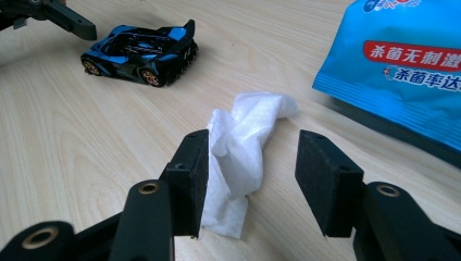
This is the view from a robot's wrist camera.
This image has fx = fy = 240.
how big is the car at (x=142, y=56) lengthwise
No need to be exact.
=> about 13 cm
